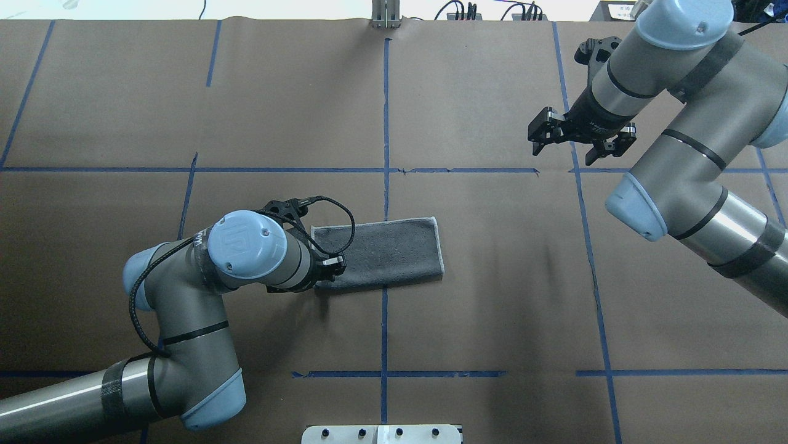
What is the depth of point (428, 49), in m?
1.016
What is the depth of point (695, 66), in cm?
44.9
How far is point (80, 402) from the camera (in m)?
0.466
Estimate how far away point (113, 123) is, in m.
0.933
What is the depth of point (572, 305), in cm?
79.7
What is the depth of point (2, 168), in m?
0.888
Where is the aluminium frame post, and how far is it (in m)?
(385, 13), 0.990 m
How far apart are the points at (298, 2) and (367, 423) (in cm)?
108.8
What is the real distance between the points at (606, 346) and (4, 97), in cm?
134.6
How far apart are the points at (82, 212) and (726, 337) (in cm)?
125.1
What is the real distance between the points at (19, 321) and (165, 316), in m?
0.504
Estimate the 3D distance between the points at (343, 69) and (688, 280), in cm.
83.4
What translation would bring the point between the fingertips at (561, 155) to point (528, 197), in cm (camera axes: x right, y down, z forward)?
-1.0, 6.3, 14.9
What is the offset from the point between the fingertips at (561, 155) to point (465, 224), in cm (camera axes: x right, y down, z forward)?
-14.3, 11.8, 12.2
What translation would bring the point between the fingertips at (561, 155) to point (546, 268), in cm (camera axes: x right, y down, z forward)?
0.7, 20.3, 9.3
